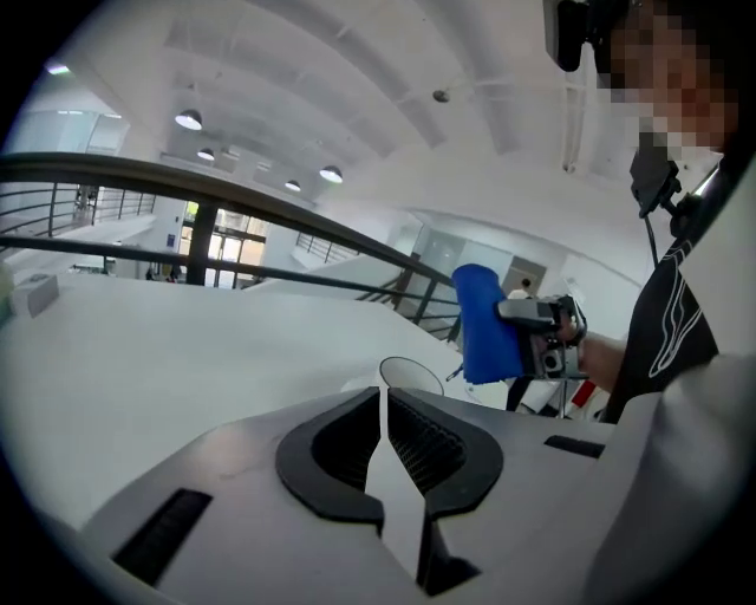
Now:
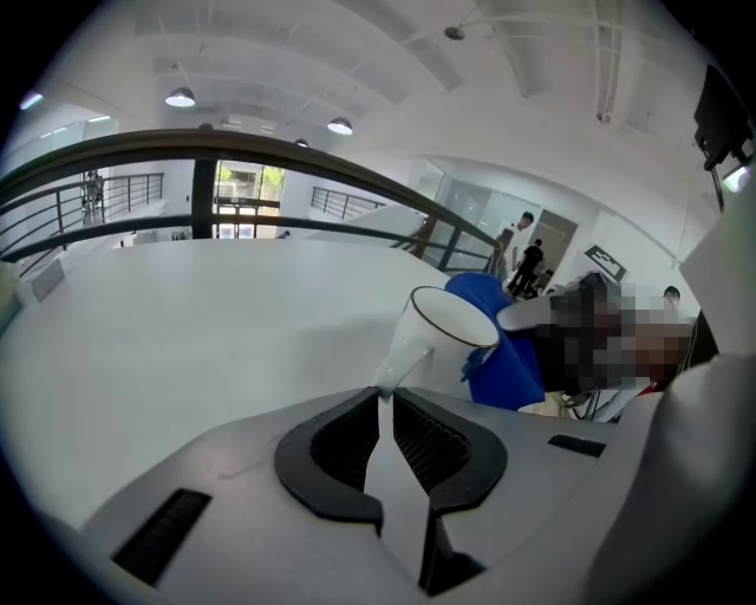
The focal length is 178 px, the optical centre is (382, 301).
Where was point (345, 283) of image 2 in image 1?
[328, 343]
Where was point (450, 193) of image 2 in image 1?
[428, 242]
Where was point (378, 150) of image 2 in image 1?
[364, 199]
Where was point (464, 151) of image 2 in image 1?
[442, 205]
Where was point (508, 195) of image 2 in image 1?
[481, 244]
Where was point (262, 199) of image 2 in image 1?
[249, 232]
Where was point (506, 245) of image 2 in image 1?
hidden
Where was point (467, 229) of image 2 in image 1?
[442, 281]
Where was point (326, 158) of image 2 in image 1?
[316, 219]
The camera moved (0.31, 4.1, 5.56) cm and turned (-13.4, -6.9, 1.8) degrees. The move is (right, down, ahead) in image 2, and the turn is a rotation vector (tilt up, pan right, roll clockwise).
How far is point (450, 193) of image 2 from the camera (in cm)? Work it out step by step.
Same point in image 1: (428, 242)
Lens distortion: too large to triangulate
Estimated depth ≈ 450.3 cm
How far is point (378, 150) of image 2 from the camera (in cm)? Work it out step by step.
Same point in image 1: (364, 199)
Lens distortion: too large to triangulate
Estimated depth ≈ 370.5 cm
